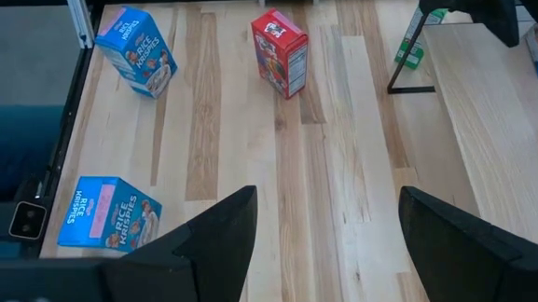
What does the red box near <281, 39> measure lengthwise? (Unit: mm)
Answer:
My estimate is 133 millimetres.
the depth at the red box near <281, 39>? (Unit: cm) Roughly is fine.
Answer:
Around 41 centimetres.
